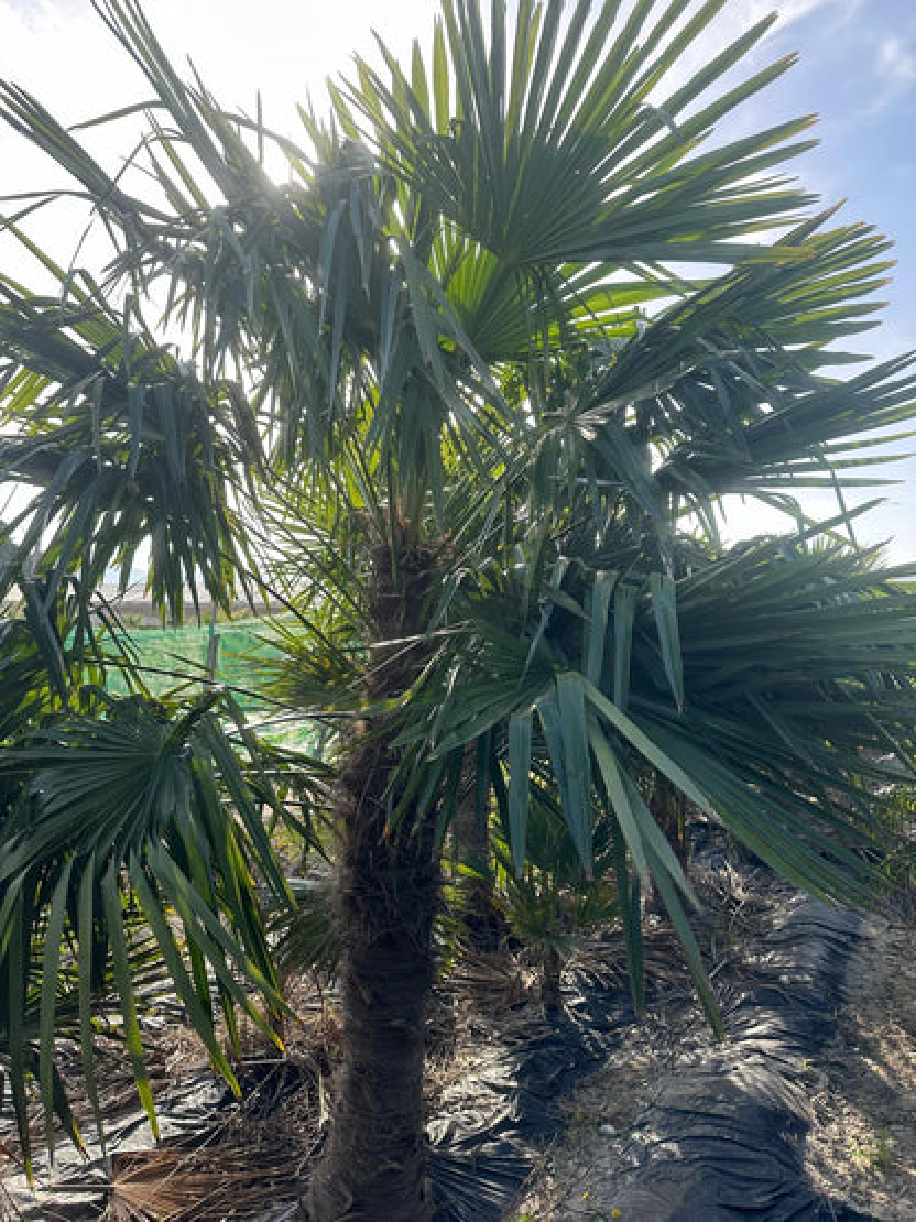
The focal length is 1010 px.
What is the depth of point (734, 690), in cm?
164.8
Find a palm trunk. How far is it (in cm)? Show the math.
Location: (382, 945)
Endpoints: (375, 1216), (401, 555)
Size in pixels = sqrt((401 - 375)^2 + (1216 - 555)^2) = 662 px
Physical size: about 135.0 cm
Depth = focal length * physical size / size in pixels = 1010 * 135.0 / 662 = 206.0 cm
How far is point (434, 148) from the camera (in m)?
1.795
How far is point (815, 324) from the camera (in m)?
1.948
